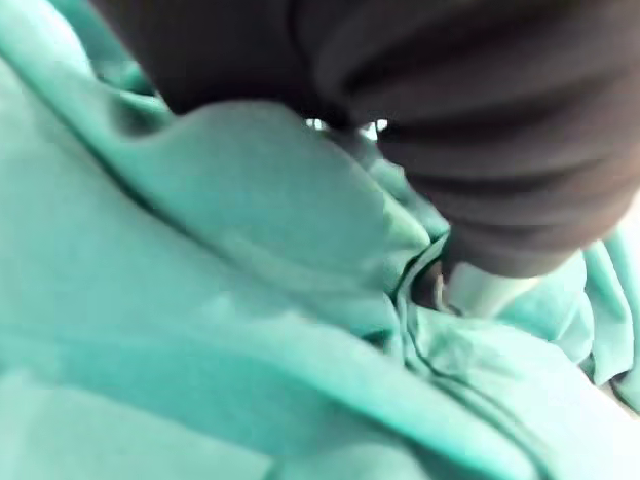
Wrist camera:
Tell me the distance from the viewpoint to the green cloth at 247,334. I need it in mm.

69 millimeters

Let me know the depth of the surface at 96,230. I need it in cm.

8.0 centimeters

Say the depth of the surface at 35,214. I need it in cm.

7.9 centimeters

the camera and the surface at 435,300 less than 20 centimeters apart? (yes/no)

yes

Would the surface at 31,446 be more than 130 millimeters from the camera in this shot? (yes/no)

no

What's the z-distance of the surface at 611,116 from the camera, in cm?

7.3 centimeters

